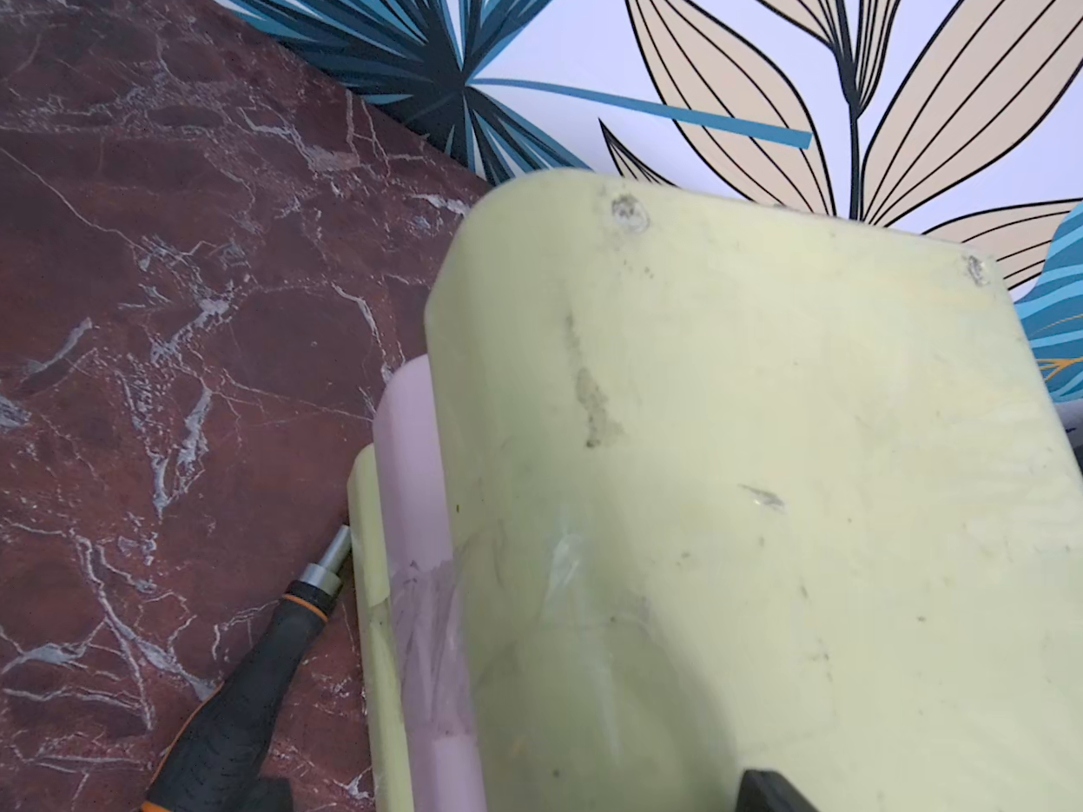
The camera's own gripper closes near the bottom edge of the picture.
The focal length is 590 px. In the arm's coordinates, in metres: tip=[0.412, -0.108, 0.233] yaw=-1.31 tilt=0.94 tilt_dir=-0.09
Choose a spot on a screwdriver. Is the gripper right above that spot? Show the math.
Screwdriver: at (214, 757)
Spot straight below the gripper: (499, 795)
Error right in the picture ~ -0.042 m
Error up in the picture ~ 0.000 m
Picture right, in the arm's axes = (cos(yaw), sin(yaw)) = (cos(-1.31), sin(-1.31)) = (0.258, -0.966)
Picture up, in the arm's axes = (-sin(yaw), cos(yaw)) = (0.966, 0.258)
Move = error right * picture right + error up * picture up = -0.042 * (0.258, -0.966) + 0.000 * (0.966, 0.258) = (-0.011, 0.041) m
Target = tip + move = (0.412, -0.108) + (-0.011, 0.041) = (0.401, -0.067) m
Distance to move = sqrt((-0.011)**2 + 0.041**2) = 0.042 m
Lined up (within 0.02 m)? 0.042 >= 0.02, so no
